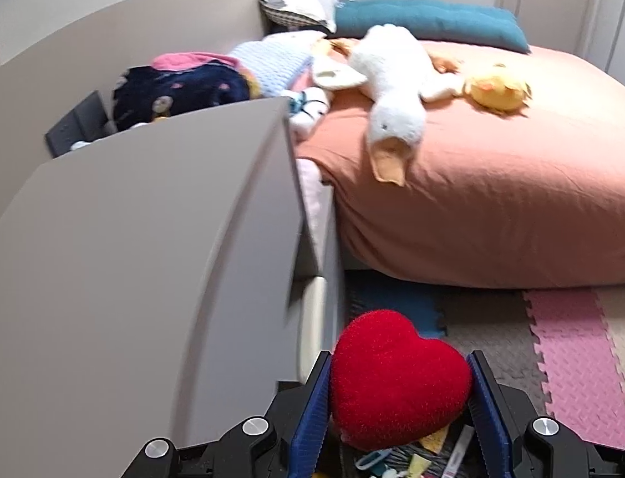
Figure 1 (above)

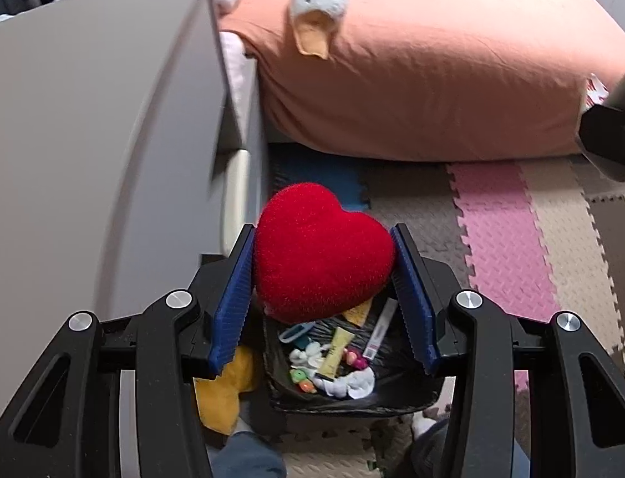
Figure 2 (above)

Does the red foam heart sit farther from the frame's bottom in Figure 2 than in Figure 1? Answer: yes
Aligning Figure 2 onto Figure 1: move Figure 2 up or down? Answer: down
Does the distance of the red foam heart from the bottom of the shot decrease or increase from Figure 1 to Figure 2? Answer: increase
